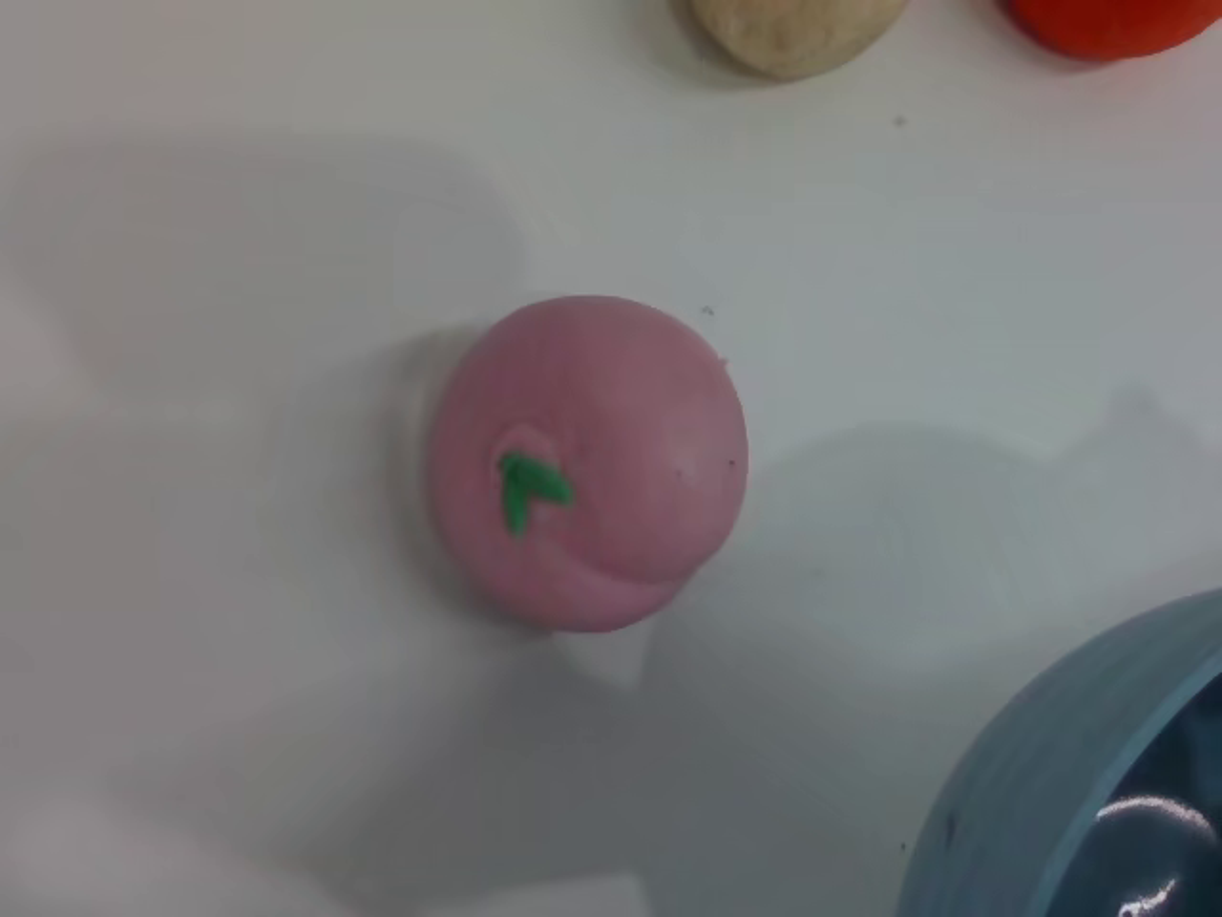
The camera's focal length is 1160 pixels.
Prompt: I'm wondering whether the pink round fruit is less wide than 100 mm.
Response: yes

